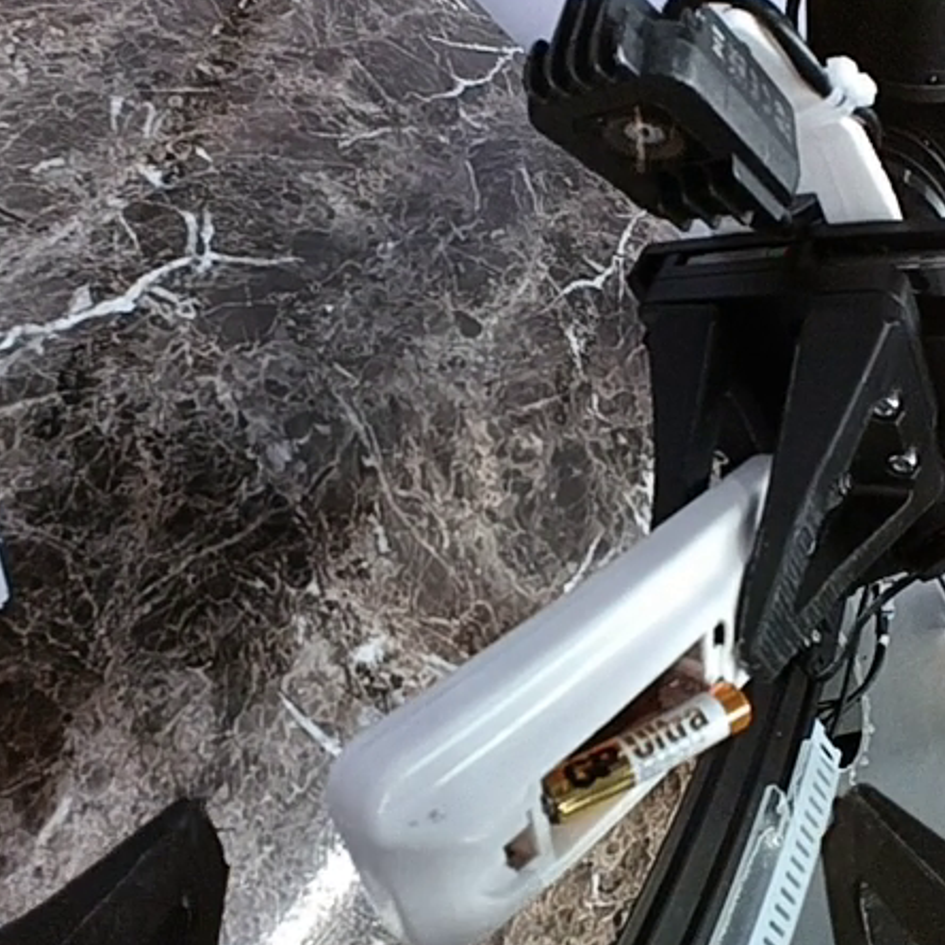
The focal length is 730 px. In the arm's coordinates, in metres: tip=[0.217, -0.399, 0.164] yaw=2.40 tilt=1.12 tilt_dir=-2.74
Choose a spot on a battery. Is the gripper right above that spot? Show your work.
Battery: pixel (677, 735)
Going straight down, the gripper lands at: (505, 843)
Gap right in the image ≈ 0.037 m
Gap up in the image ≈ 0.019 m
Image right, in the arm's axes = (cos(yaw), sin(yaw)) = (cos(2.40), sin(2.40)) = (-0.737, 0.675)
Image up, in the arm's axes = (-sin(yaw), cos(yaw)) = (-0.675, -0.737)
Move = gap right × image right + gap up × image up = 0.037 × (-0.737, 0.675) + 0.019 × (-0.675, -0.737) = (-0.040, 0.011) m
New position = tip + move = (0.217, -0.399) + (-0.040, 0.011) = (0.177, -0.388) m
Length of the move = √((-0.040)² + 0.011²) = 0.041 m
Lined up (within 0.02 m)? 0.041 ≥ 0.02, so no
